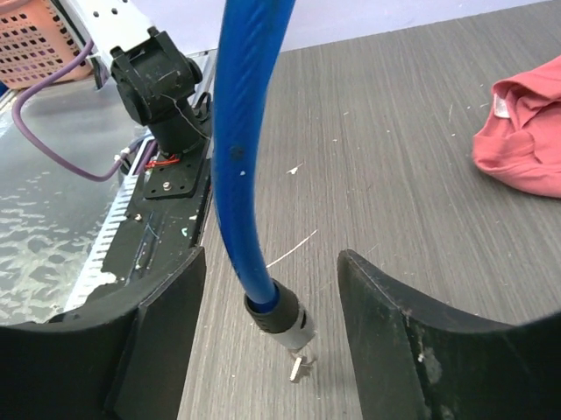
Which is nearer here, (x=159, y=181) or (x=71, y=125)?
(x=159, y=181)

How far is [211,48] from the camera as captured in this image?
69.7 centimetres

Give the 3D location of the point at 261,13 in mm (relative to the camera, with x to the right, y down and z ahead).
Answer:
(-3, -37, 63)

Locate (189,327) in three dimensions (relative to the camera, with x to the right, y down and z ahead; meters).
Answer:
(-0.032, 0.042, 0.127)

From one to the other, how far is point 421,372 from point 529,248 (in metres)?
0.291

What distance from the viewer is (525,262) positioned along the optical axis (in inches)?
11.11

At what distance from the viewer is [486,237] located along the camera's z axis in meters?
0.304

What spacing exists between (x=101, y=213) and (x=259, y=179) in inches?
8.32

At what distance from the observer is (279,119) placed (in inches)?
19.41

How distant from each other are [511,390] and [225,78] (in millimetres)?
72

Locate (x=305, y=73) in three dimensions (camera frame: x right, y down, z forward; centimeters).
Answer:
(4.8, -23.0, 55.9)

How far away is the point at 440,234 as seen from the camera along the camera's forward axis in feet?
1.042

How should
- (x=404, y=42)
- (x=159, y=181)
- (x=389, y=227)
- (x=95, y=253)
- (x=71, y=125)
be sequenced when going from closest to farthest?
1. (x=389, y=227)
2. (x=95, y=253)
3. (x=159, y=181)
4. (x=404, y=42)
5. (x=71, y=125)

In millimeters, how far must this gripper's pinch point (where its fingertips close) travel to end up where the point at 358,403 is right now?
165

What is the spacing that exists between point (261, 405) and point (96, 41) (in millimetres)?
383

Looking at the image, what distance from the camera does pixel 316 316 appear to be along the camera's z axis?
295mm

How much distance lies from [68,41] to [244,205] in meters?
0.808

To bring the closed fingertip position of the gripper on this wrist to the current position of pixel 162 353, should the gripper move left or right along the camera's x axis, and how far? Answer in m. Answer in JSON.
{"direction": "left", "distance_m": 0.030}

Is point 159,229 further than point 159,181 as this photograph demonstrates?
No

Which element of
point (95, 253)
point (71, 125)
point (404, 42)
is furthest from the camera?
point (71, 125)

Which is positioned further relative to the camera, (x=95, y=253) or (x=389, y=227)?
(x=95, y=253)

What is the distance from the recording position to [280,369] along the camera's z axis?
27.3cm

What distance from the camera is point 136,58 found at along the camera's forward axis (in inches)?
14.51

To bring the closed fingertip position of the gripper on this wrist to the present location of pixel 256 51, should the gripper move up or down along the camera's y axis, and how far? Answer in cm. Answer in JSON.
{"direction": "up", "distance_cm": 5.0}

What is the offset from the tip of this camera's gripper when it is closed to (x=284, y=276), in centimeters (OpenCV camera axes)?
(1.0, 4.2, 17.6)

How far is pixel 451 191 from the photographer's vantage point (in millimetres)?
345

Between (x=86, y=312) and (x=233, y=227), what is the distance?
0.042 m
